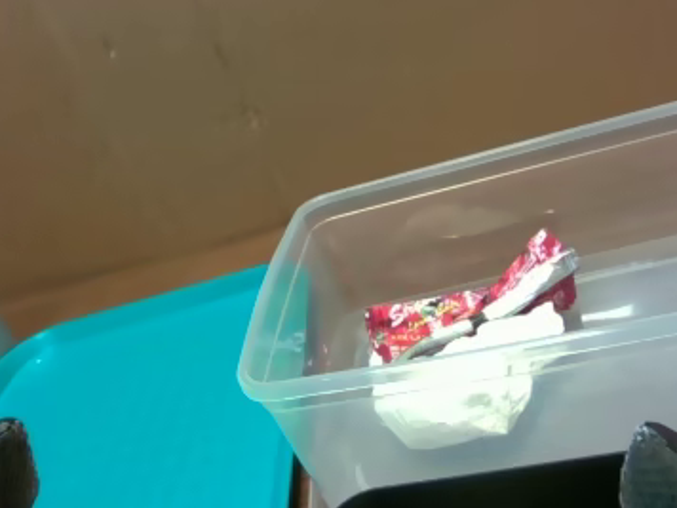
Measured from the camera, the spot at <137, 139> is 0.62 metres away.
The distance from the spot at <554, 467> to the spot at <118, 389> is 0.35 metres.
Comparing the spot at <75, 436> and the spot at <554, 467>, the more distant object is the spot at <75, 436>.
Measured in 3D, the distance from the spot at <75, 436> to the spot at <586, 145> is 0.40 metres.
Seen from the camera, the spot at <337, 80> lies at a depth of 0.57 metres.
